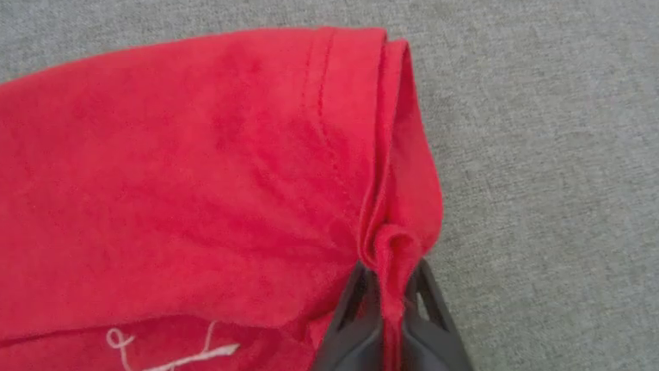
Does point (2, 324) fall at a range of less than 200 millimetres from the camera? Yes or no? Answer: yes
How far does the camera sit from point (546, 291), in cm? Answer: 13.0 centimetres
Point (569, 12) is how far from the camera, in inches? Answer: 6.4 inches
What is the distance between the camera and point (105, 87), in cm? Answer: 13.9 centimetres
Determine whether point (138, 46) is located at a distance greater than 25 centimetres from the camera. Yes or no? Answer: no
